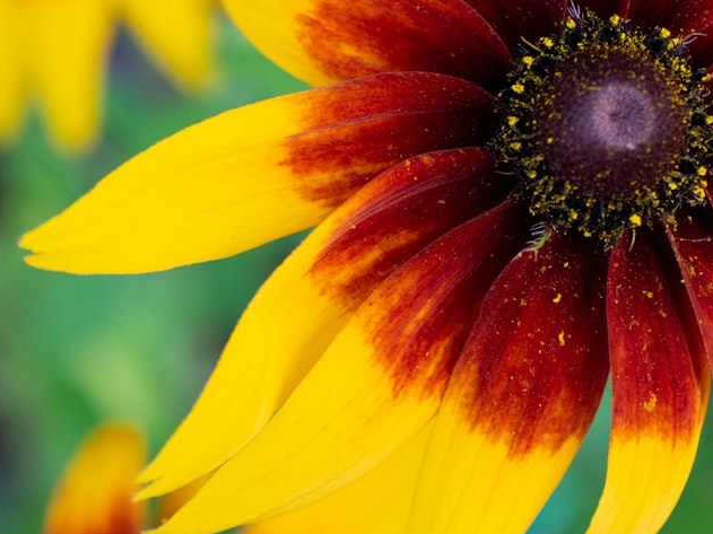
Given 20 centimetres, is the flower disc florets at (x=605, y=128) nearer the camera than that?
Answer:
Yes
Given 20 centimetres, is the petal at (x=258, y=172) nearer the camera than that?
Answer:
Yes
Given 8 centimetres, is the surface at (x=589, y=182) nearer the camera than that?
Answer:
No
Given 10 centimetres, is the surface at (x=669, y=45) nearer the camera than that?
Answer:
No
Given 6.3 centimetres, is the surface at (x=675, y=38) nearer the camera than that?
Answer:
No
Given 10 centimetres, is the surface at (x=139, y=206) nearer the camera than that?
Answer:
No
